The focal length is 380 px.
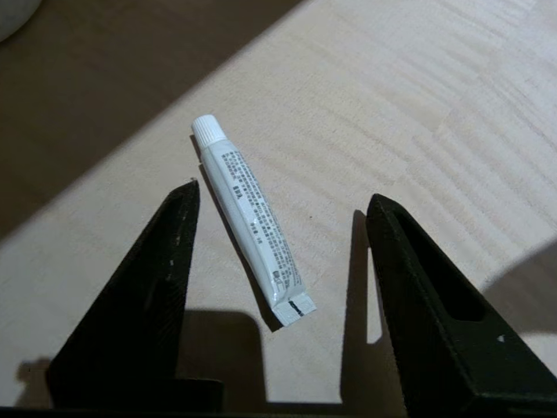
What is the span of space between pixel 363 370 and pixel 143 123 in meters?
0.112

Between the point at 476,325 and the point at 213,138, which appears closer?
the point at 476,325

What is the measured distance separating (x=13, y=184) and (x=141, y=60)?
0.210ft

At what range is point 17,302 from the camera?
0.345ft

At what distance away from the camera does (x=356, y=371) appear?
121mm

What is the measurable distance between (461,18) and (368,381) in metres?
0.172

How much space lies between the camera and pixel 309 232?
0.134m

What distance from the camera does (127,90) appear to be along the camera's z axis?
0.136 metres

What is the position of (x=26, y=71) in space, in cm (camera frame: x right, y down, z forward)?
(-9.0, -4.9, 12.9)

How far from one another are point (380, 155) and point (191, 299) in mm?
90

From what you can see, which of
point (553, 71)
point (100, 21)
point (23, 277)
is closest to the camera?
point (23, 277)

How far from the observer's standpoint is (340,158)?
14.7 centimetres

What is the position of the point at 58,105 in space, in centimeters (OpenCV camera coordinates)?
(-7.7, -3.6, 12.8)

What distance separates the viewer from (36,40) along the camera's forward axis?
0.134 meters

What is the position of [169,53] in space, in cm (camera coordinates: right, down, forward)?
(-4.2, -6.0, 14.5)

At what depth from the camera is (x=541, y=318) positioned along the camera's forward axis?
0.471 ft

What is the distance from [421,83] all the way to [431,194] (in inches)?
2.04

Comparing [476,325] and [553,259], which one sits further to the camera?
[553,259]

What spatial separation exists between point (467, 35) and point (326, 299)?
0.480ft

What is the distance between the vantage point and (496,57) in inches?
7.27

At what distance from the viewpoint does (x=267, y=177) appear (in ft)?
0.449

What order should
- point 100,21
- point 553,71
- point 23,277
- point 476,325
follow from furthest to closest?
point 553,71 → point 100,21 → point 23,277 → point 476,325

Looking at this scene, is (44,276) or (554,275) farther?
(554,275)
